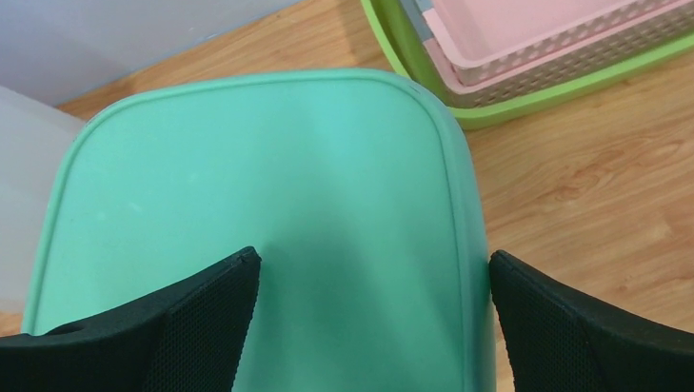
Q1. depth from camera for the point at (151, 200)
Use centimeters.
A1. It's roughly 17.2 cm from the lens.

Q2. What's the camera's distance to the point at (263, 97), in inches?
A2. About 6.8 in from the camera.

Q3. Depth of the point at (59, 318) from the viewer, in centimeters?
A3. It's about 16.3 cm away.

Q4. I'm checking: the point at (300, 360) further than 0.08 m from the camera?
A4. yes

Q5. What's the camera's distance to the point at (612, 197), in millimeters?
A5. It's roughly 373 mm from the lens.

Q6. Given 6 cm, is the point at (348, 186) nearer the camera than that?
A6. no

